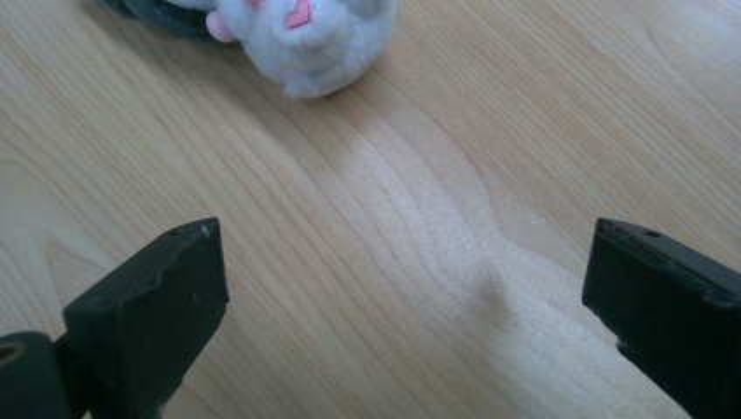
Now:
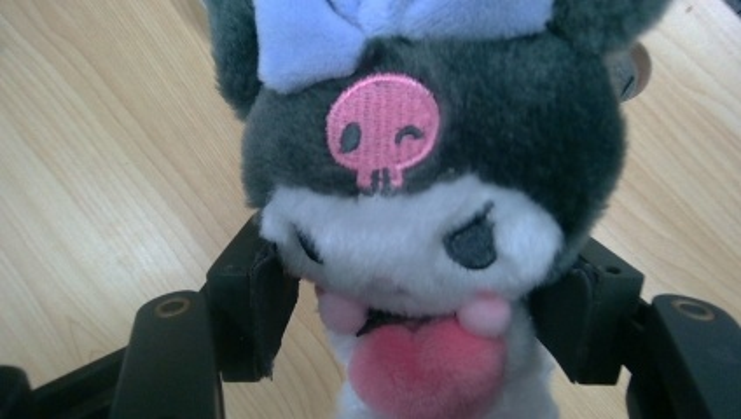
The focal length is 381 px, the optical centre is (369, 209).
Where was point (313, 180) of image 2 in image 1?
out of view
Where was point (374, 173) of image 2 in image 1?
out of view
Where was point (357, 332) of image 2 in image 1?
moved
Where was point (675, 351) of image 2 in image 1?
on the gripper
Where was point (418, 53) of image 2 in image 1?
out of view
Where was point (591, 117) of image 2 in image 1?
moved
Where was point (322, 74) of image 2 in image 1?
out of view
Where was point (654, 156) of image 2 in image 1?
out of view
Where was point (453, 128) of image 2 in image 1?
out of view
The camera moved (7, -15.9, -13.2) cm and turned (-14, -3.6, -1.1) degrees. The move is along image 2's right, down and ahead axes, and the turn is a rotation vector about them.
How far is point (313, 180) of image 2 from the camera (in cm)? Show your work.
Match in image 1: out of view, so can't triangulate
Depth by eye ≈ 6.7 cm
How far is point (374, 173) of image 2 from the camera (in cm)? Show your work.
Match in image 1: out of view, so can't triangulate
Depth by eye ≈ 6.5 cm
